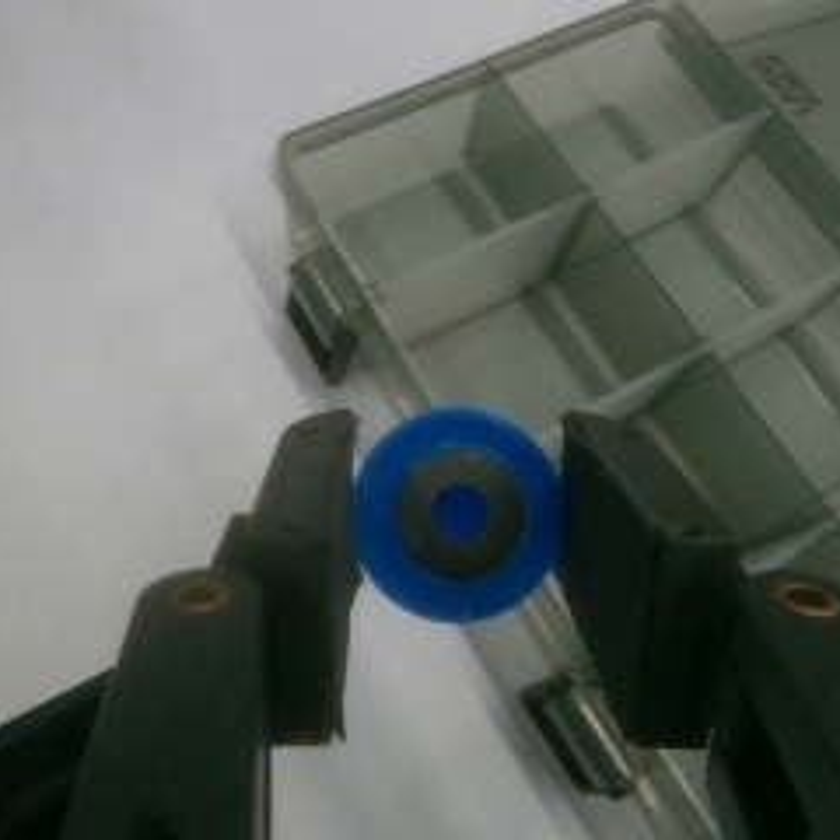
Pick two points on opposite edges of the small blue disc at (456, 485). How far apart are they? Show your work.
Actual span ≈ 2.4 cm
Opposite edges: (456, 411), (456, 621)
Apparent span = 621 - 411 = 210 px
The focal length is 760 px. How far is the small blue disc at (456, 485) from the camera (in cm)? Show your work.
Distance = focal length * actual span / apparent span = 760 * 2.4 / 210 = 8.7 cm
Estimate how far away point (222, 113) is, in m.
0.24
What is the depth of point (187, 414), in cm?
20.2
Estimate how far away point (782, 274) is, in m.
0.23
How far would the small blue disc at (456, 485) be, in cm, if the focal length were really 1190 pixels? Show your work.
Distance = focal length * actual span / apparent span = 1190 * 2.4 / 210 = 13.6 cm
